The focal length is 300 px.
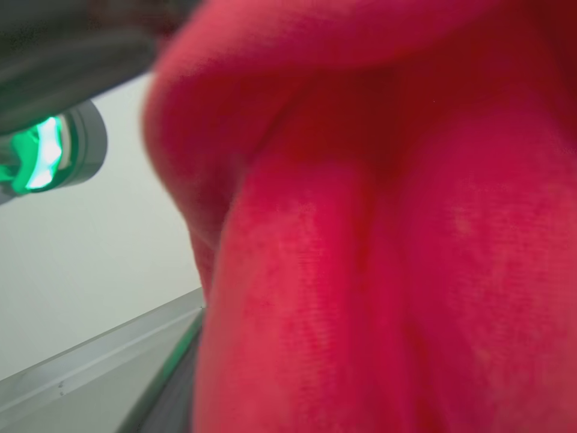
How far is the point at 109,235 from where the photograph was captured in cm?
58.0

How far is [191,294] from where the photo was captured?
2.651ft

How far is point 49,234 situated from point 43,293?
0.11 m

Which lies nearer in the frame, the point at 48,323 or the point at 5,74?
the point at 5,74

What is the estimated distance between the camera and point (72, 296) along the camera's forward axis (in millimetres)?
561

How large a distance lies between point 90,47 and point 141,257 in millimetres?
657

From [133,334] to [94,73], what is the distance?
795 mm

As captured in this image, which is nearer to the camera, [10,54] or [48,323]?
[10,54]

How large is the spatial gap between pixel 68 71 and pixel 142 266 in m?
0.66

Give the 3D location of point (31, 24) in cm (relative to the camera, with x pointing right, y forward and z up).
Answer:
(-5.0, 6.1, 3.7)

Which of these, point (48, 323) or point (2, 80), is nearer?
point (2, 80)

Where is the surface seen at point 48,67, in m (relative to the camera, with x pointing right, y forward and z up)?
(-0.052, 0.068, 0.032)

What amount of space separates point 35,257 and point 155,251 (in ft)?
0.67

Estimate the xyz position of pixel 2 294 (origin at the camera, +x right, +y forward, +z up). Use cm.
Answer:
(-48.1, 50.8, -13.2)

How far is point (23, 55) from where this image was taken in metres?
0.06

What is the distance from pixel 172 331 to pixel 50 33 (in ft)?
2.77

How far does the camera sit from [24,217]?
51.5 cm

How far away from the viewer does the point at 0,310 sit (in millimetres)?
506

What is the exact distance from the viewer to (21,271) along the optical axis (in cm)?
51.8

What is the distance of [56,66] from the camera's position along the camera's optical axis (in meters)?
0.07

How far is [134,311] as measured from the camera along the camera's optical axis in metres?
0.70
